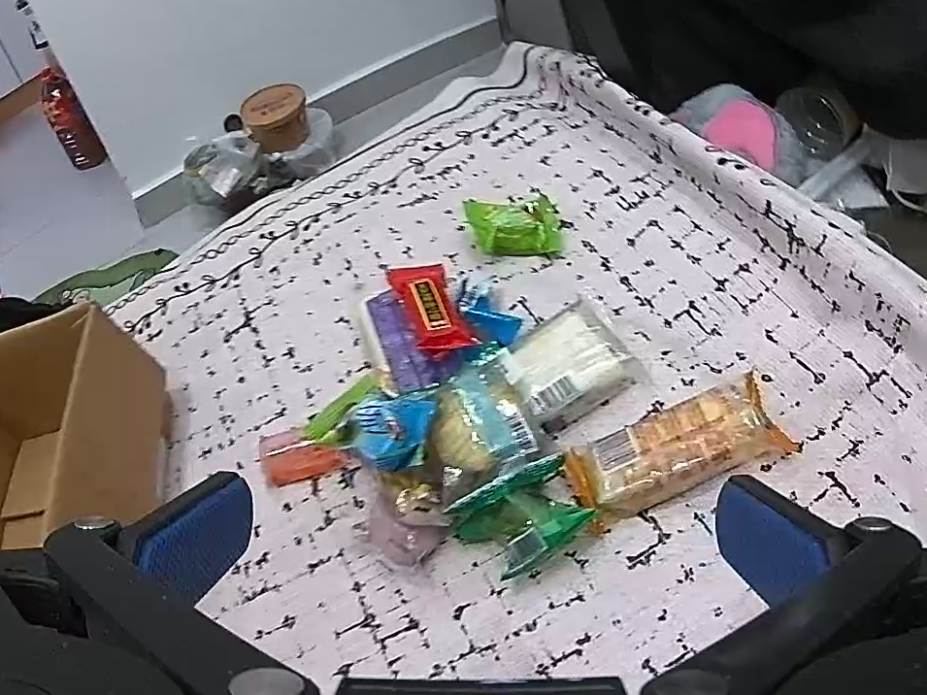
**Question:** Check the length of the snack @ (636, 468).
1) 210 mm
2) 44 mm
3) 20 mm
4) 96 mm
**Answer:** 4

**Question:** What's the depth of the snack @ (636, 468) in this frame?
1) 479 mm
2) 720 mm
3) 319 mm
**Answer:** 3

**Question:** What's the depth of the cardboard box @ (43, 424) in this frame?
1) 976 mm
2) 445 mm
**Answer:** 2

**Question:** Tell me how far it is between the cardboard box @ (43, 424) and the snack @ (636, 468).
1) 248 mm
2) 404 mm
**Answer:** 2

